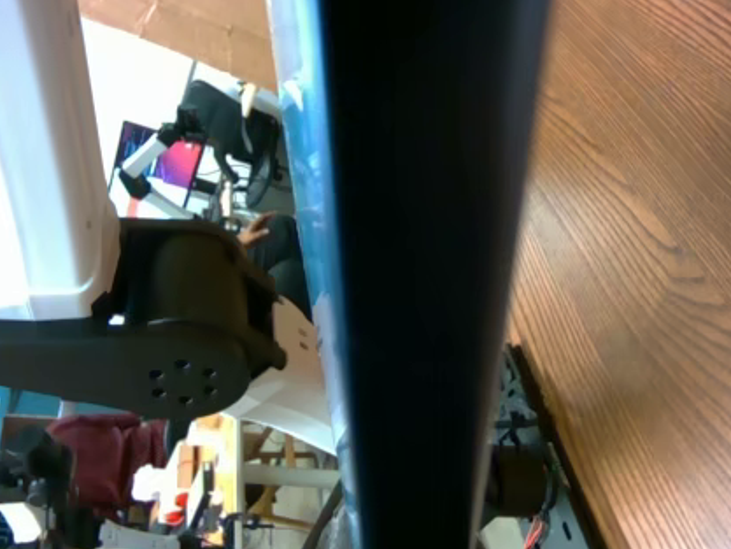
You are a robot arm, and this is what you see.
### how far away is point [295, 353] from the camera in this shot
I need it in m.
0.341 meters

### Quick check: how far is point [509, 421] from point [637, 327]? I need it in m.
0.160 meters

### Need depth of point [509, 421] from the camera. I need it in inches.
22.1 inches

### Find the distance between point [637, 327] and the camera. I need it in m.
0.481 meters

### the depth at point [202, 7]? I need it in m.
0.702 meters

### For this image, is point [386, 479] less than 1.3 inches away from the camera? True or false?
false

